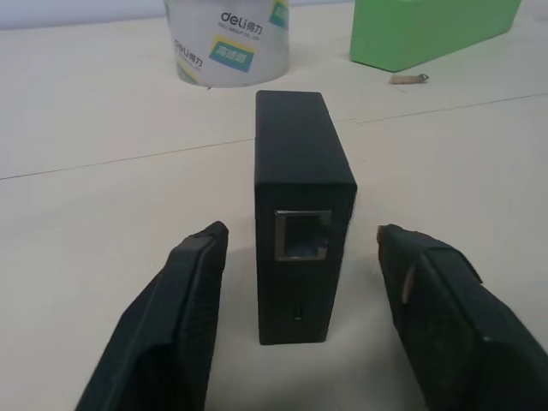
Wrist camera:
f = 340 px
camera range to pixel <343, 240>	7.9 centimeters.
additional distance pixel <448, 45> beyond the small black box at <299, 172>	22.6 centimeters.
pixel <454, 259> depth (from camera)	7.4 centimeters.
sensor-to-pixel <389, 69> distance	27.1 centimeters.
